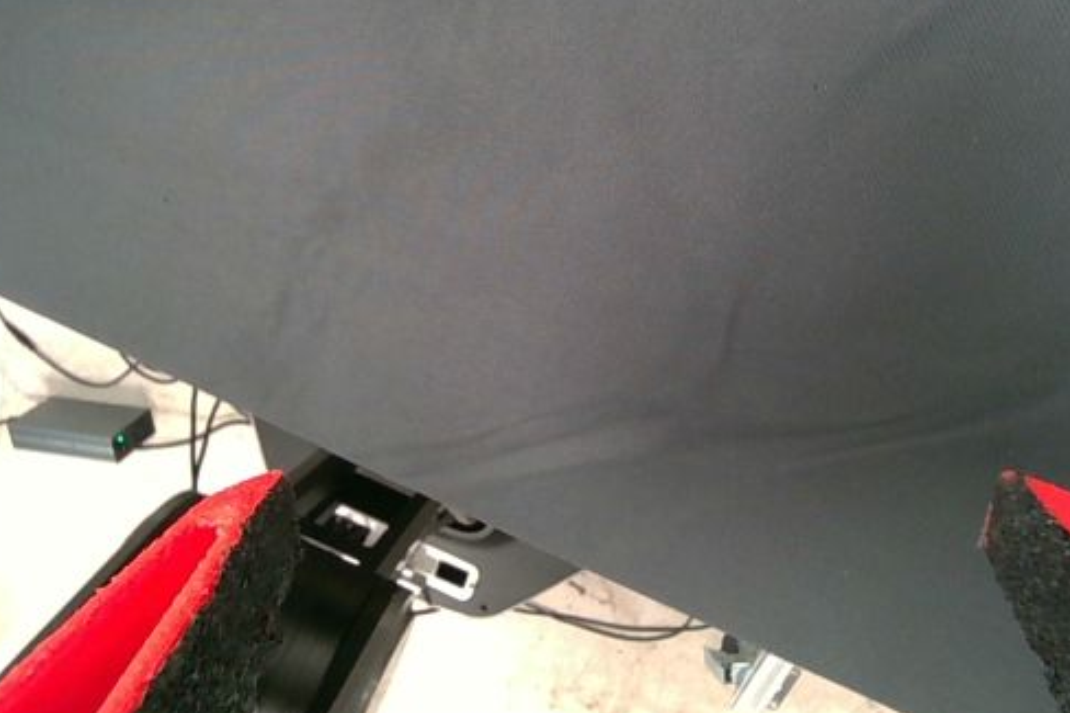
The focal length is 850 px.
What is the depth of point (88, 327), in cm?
26.2
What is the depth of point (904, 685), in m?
0.245
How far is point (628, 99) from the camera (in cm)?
20.0
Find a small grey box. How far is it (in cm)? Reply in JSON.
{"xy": [60, 426], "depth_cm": 140.4}
